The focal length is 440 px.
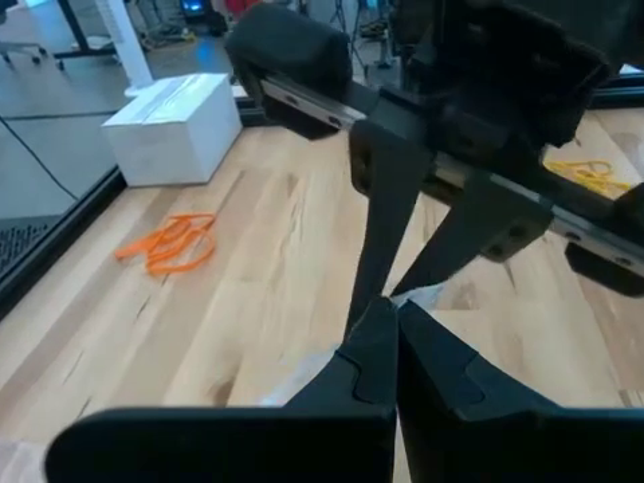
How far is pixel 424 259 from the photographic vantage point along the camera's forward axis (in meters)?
0.144

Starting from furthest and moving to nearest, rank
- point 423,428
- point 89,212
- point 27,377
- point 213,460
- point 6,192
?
point 6,192
point 89,212
point 27,377
point 423,428
point 213,460

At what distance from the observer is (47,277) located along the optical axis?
1.401 feet

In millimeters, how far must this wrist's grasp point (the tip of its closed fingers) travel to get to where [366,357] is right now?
38

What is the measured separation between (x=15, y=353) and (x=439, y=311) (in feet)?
1.090

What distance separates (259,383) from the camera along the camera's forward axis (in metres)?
0.299

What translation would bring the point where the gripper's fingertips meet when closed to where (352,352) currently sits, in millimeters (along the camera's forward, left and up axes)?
(-34, 13, 1)

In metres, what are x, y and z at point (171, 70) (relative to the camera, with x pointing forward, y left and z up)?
(3.286, 1.104, 1.259)

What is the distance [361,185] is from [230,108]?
461mm

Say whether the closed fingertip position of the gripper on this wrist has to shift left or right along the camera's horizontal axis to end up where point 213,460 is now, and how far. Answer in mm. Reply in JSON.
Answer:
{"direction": "left", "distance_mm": 27}

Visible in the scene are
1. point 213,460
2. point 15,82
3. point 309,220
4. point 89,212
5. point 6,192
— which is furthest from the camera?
point 15,82

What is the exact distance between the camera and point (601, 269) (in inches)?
6.64

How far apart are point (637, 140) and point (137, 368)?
0.556 metres

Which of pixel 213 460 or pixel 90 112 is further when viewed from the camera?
pixel 90 112

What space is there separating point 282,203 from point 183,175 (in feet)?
0.438

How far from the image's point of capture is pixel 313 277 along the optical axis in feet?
1.227

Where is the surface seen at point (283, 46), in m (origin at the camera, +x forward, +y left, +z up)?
(0.152, 0.013, 0.068)

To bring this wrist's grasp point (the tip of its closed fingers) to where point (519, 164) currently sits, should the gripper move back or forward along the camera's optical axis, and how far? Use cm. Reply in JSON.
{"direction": "forward", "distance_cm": 3.9}

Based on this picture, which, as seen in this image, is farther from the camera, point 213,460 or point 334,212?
point 334,212

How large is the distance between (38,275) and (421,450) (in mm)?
451

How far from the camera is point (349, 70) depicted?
16.7 cm

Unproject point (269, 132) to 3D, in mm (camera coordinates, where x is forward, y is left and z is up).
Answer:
(613, 72, 152)

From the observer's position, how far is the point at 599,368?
26.5cm

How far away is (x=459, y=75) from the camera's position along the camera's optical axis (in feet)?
0.483

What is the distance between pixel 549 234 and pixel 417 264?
0.281m

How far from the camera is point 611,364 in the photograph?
26.6 cm
